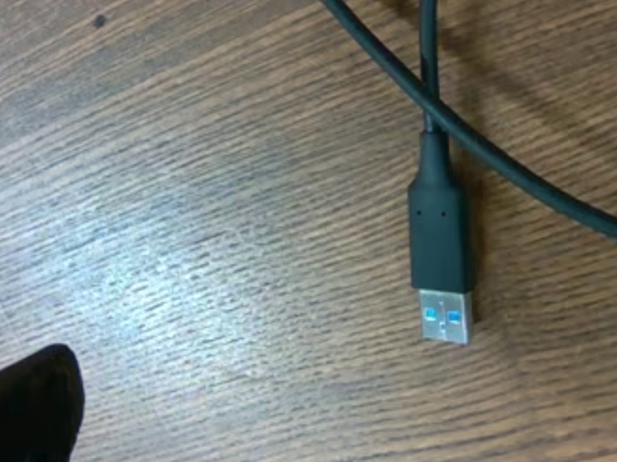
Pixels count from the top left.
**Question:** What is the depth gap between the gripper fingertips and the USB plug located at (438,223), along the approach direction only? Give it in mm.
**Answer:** 50

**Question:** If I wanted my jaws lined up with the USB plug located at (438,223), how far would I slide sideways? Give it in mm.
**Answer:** 13 to the right

